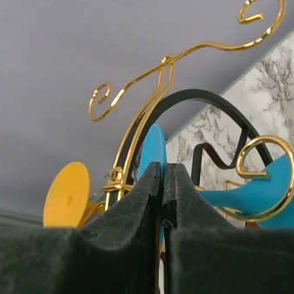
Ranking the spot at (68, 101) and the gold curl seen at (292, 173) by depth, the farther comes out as the spot at (68, 101).
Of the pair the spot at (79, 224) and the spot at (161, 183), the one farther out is the spot at (79, 224).
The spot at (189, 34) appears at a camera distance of 547 millimetres.
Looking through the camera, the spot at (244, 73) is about 598 millimetres away.
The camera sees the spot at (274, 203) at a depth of 176 millimetres.
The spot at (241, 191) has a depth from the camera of 187 millimetres.
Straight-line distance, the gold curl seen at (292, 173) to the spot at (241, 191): 30 millimetres.
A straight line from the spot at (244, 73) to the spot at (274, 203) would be 467 millimetres long.
